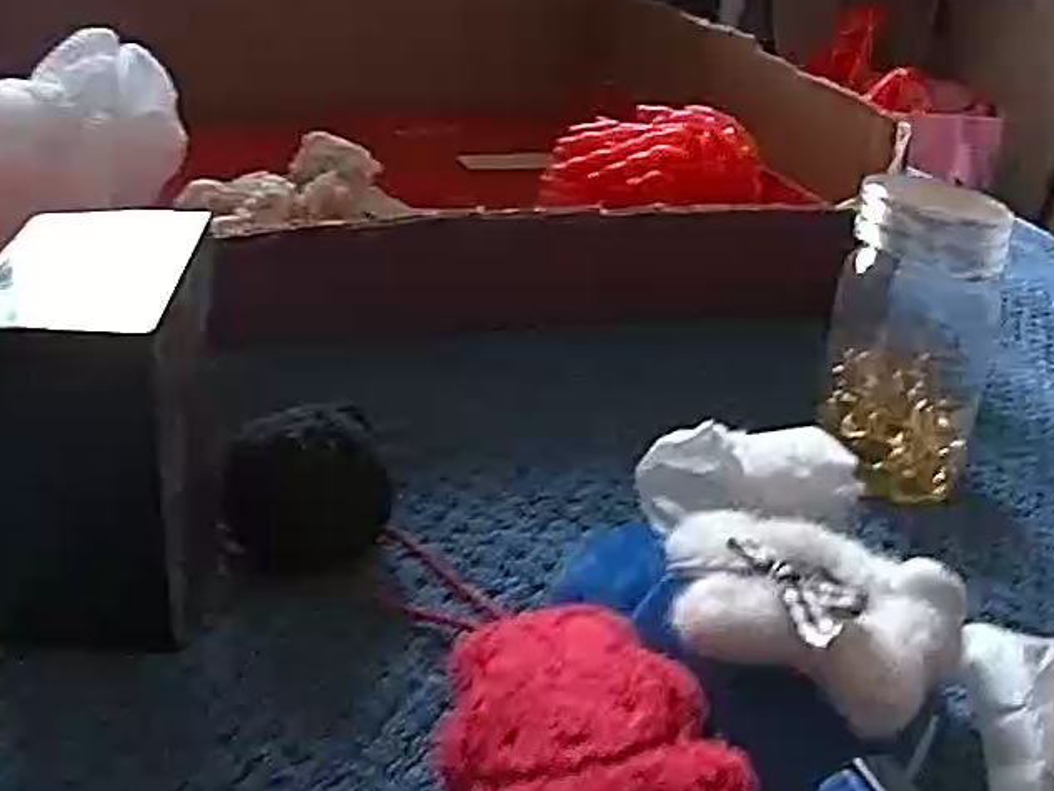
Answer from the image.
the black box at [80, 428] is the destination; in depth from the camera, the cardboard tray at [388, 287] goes closer
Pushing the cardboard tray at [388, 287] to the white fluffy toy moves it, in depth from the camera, closer
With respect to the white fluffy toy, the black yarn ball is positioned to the left in the frame.
